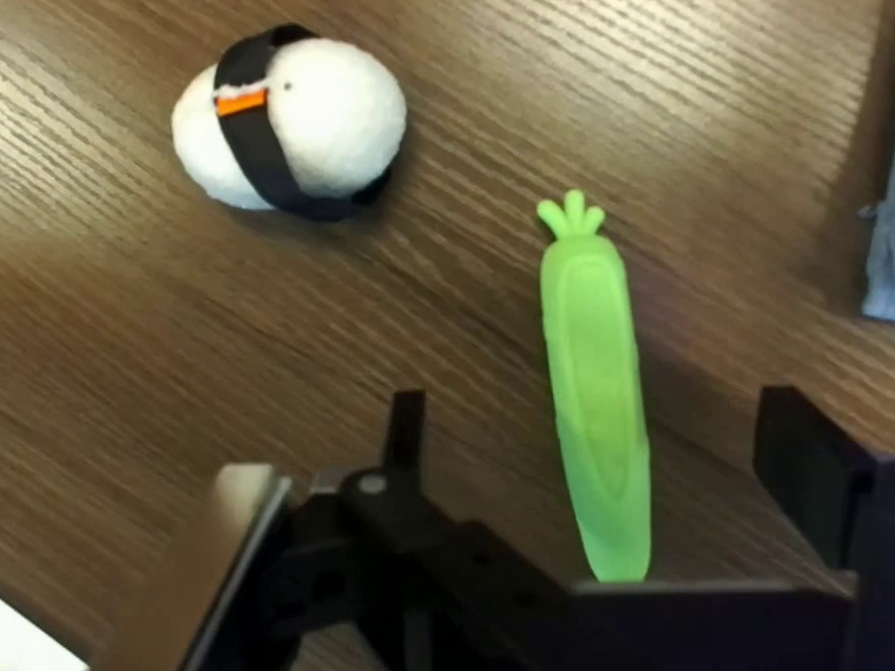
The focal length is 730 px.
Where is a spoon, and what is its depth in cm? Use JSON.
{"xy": [598, 378], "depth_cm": 17.0}
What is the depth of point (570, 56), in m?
0.186
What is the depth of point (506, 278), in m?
0.194
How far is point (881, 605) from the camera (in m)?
0.079
